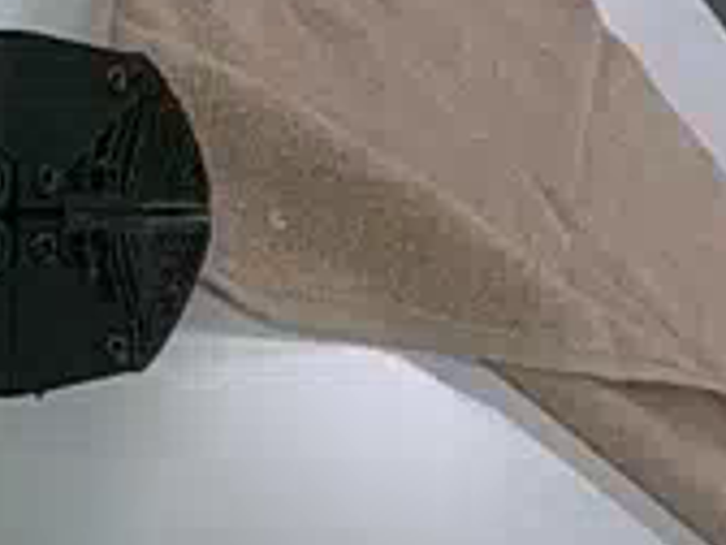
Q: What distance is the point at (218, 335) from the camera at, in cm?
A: Close to 26.8 centimetres.
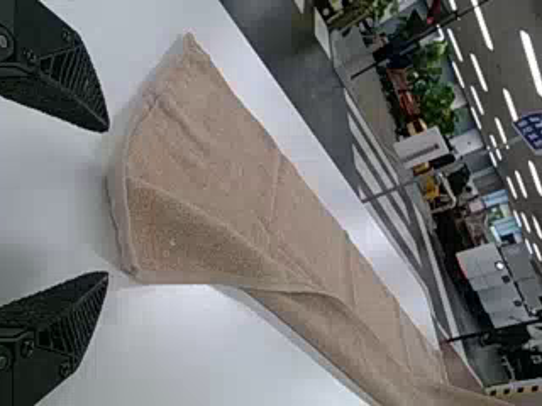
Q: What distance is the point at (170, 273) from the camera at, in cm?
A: Close to 28.9 centimetres.
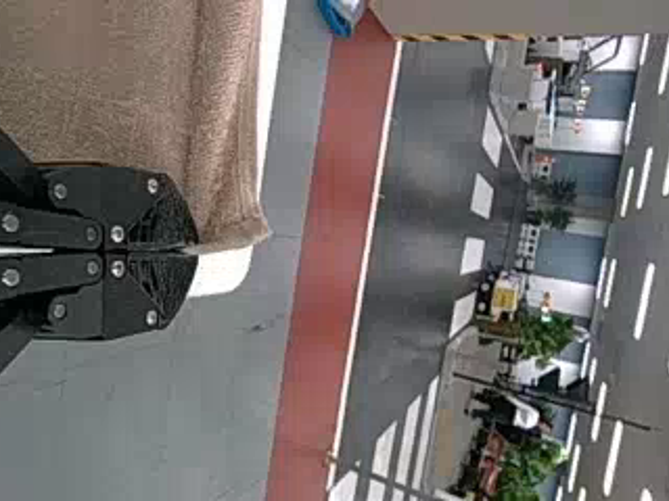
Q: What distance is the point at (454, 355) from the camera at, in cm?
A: Close to 637.0 centimetres.
